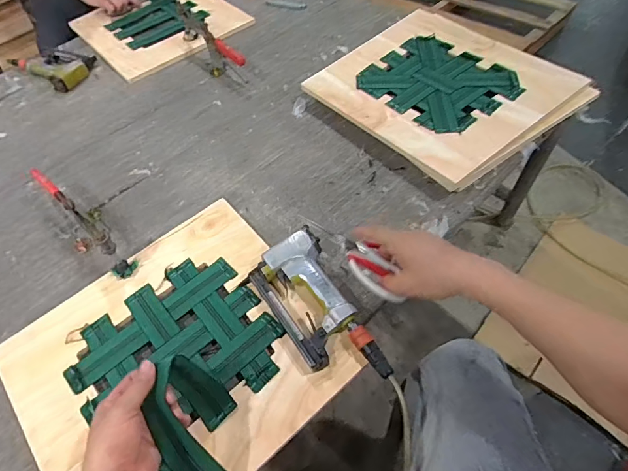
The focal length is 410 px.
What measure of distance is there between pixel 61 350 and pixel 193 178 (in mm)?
384

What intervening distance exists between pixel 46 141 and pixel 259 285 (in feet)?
2.225

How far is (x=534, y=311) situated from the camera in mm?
436

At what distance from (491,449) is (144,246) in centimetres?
61.6

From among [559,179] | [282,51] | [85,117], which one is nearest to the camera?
[85,117]

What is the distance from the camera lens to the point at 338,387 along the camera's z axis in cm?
55.7

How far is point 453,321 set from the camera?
117.6cm

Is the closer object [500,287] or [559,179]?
[500,287]

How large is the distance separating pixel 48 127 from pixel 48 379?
25.09 inches

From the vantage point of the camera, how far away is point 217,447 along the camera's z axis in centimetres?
52.3

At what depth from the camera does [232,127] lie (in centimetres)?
90.0

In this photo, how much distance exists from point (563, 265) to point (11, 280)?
1.358m

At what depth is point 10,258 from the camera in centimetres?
73.2

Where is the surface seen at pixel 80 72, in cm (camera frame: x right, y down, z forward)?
(-60.6, -42.2, 101.7)

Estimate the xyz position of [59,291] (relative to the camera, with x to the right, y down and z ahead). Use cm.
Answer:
(-43.8, 9.5, 68.4)

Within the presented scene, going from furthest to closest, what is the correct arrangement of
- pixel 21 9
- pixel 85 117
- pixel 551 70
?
pixel 21 9 > pixel 85 117 > pixel 551 70

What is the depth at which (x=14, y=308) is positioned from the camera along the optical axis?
0.672 meters

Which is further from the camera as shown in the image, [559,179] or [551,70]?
[559,179]

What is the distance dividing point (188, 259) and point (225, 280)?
80mm

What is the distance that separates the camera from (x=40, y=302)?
67.2 centimetres

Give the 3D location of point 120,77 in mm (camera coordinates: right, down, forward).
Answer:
(-505, -412, 1026)

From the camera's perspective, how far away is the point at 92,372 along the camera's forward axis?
59.3 cm

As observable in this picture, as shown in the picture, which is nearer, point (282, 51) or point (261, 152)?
point (261, 152)
